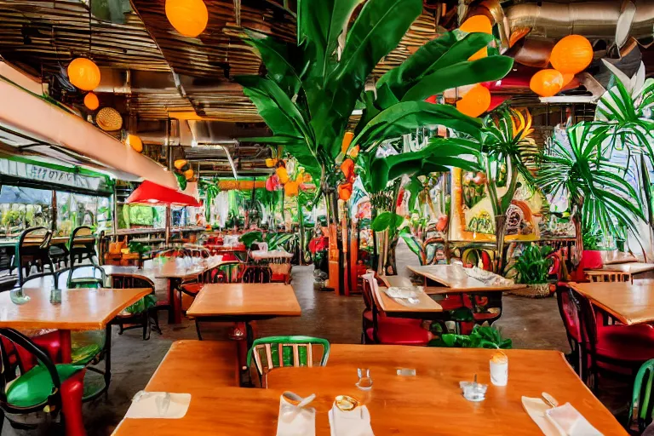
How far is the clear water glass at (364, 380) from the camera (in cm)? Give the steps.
Opposite edges: (364, 368), (364, 390)
True span ≈ 8.9 cm
Span in pixels = 390 - 368 = 22 px
Focal length ≈ 360 px
Depth = focal length * true span / span in pixels = 360 * 8.9 / 22 = 145.6 cm
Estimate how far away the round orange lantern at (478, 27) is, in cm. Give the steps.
Opposite edges: (474, 15), (474, 60)
True span ≈ 28.1 cm
Span in pixels = 60 - 15 = 45 px
Depth = focal length * true span / span in pixels = 360 * 28.1 / 45 = 224.8 cm
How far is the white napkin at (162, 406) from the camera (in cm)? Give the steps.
Opposite edges: (130, 404), (189, 404)
True span ≈ 21.0 cm
Span in pixels = 189 - 130 = 59 px
Depth = focal length * true span / span in pixels = 360 * 21.0 / 59 = 128.1 cm
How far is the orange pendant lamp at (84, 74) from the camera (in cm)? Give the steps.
Opposite edges: (84, 57), (84, 91)
True span ≈ 27.2 cm
Span in pixels = 91 - 57 = 34 px
Depth = focal length * true span / span in pixels = 360 * 27.2 / 34 = 288.0 cm
